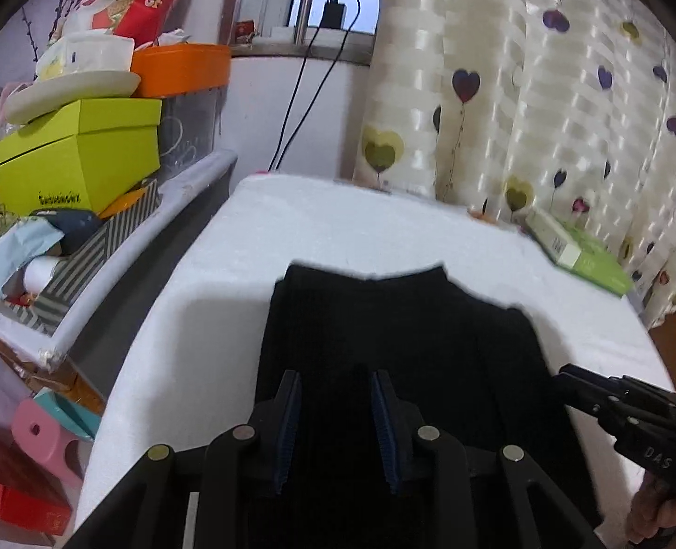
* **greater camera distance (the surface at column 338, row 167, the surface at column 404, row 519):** the surface at column 338, row 167
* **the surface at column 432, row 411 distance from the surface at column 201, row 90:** 20.2 in
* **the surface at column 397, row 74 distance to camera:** 12.6 in
